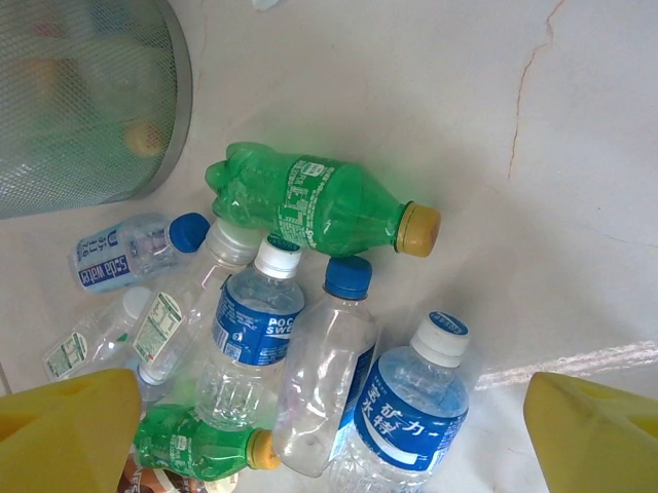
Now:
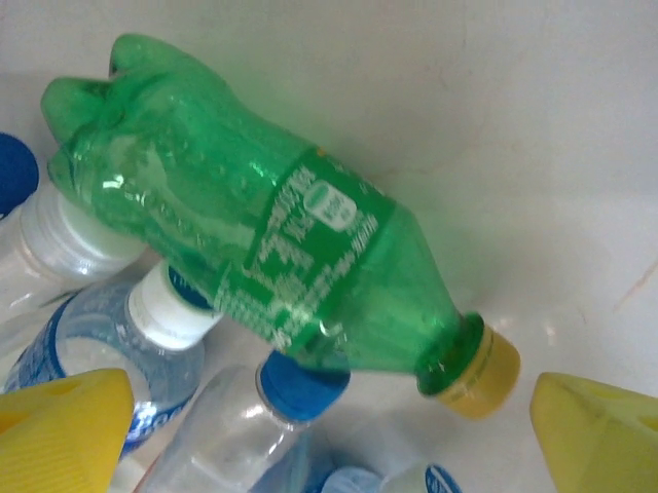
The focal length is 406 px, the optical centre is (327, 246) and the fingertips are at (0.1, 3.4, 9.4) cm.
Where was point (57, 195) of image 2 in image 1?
[218, 221]
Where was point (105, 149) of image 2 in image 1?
[229, 188]
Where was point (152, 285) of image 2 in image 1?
[263, 246]
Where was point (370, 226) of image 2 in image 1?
[330, 170]
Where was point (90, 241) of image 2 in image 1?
[236, 239]
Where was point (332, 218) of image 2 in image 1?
[313, 172]
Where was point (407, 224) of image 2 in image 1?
[352, 167]
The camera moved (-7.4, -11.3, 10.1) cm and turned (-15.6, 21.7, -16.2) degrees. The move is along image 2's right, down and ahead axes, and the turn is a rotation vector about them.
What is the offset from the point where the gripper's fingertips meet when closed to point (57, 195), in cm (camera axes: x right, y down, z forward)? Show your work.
Same point in image 1: (218, 221)
Lens distortion: small
With the camera's turn undone = (218, 221) rotated by (15.6, -21.7, 16.2) degrees = (43, 22)
Shift in y = 22 − 195 = -173 px
Pixels from centre = 22 − 246 = -224 px
Depth = (focal length × move down − pixels from centre × move ahead) / shift = (406 × (-11.3) − (-224) × 10.1) / (-173) = (-4587.8 − (-2262.4)) / (-173) = -2325.4 / (-173) = 13.4 cm
Right of the camera = (x − centre x) × depth / focal length = (57 − 327) × 13.4 / 406 = -8.9 cm
Down from the camera = (y − centre y) × depth / focal length = (195 − 246) × 13.4 / 406 = -1.7 cm
Offset = (right, down, depth) − fingertips = (-8.9, -1.7, 13.4) − (0.1, 3.4, 9.4) = (-9.0, -5.1, 4.0) cm
Between the fingers? no
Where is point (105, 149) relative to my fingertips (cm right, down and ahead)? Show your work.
Same point in image 1: (229, 188)
Lens distortion: small
With the camera's turn undone = (229, 188) rotated by (15.6, -21.7, 16.2) degrees = (67, -16)
Shift in y = -16 − 149 = -165 px
Pixels from centre = -16 − 246 = -262 px
Depth = (focal length × move down − pixels from centre × move ahead) / shift = (406 × (-11.3) − (-262) × 10.1) / (-165) = (-4587.8 − (-2646.2)) / (-165) = -1941.6 / (-165) = 11.8 cm
Right of the camera = (x − centre x) × depth / focal length = (105 − 327) × 11.8 / 406 = -6.5 cm
Down from the camera = (y − centre y) × depth / focal length = (149 − 246) × 11.8 / 406 = -2.8 cm
Offset = (right, down, depth) − fingertips = (-6.5, -2.8, 11.8) − (0.1, 3.4, 9.4) = (-6.6, -6.2, 2.4) cm
Between the fingers? no
